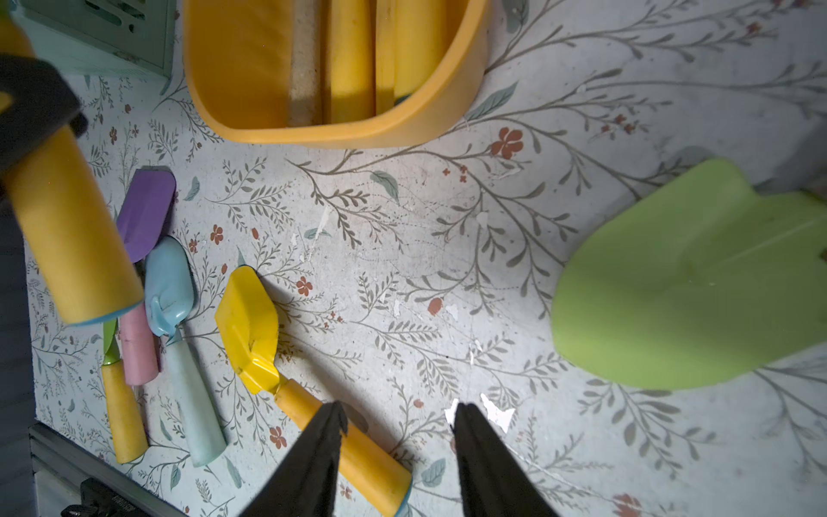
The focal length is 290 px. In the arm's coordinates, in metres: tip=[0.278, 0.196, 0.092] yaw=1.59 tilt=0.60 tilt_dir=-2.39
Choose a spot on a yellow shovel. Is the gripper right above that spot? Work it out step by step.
Yellow shovel: pixel (245, 313)
Where the gripper would land: (462, 341)
Error right in the picture ≈ -0.150 m
Error up in the picture ≈ 0.006 m
Picture right, in the arm's axes = (cos(yaw), sin(yaw)) = (cos(1.59), sin(1.59)) = (-0.019, 1.000)
Picture up, in the arm's axes = (-sin(yaw), cos(yaw)) = (-1.000, -0.019)
Move = error right × picture right + error up × picture up = -0.150 × (-0.019, 1.000) + 0.006 × (-1.000, -0.019) = (-0.003, -0.150) m
New position = tip + move = (0.278, 0.196) + (-0.003, -0.150) = (0.275, 0.046) m
Distance to move = √((-0.003)² + (-0.150)²) = 0.150 m
Lined up (within 0.02 m)? 0.150 ≥ 0.02, so no
